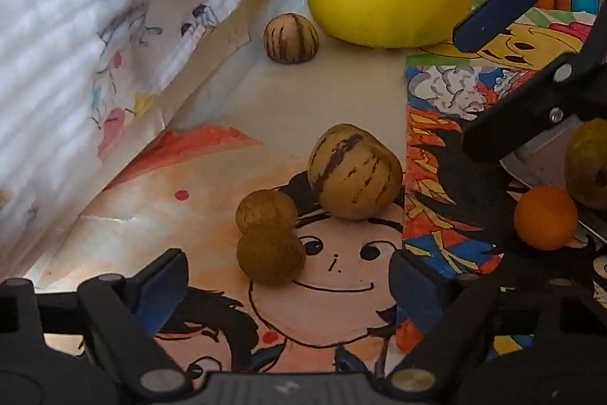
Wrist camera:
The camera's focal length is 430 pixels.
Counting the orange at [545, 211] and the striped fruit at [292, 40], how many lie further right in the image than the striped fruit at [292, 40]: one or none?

one

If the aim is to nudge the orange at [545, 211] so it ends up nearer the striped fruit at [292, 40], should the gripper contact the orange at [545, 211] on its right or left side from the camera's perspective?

right

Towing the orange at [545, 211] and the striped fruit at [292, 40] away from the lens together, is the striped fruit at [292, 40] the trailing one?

no

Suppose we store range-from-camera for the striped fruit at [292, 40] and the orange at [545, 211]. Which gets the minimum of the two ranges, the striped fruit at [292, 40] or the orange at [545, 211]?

the orange

